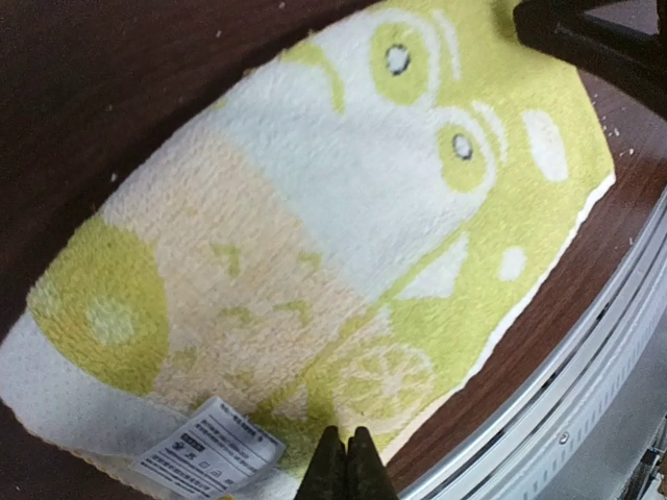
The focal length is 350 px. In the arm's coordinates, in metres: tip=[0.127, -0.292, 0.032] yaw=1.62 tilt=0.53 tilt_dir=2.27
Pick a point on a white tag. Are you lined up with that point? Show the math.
White tag: pixel (219, 452)
Going straight down, the gripper lands at: (338, 432)
Gap right in the picture ≈ -0.036 m
Gap up in the picture ≈ 0.002 m
Picture right, in the arm's axes = (cos(yaw), sin(yaw)) = (cos(1.62), sin(1.62)) = (-0.049, 0.999)
Picture up, in the arm's axes = (-sin(yaw), cos(yaw)) = (-0.999, -0.049)
Move = gap right × picture right + gap up × picture up = -0.036 × (-0.049, 0.999) + 0.002 × (-0.999, -0.049) = (0.000, -0.036) m
Target = tip + move = (0.127, -0.292) + (0.000, -0.036) = (0.127, -0.328) m
Length of the move = √(0.000² + (-0.036)²) = 0.036 m
Lined up (within 0.02 m)? 0.036 ≥ 0.02, so no
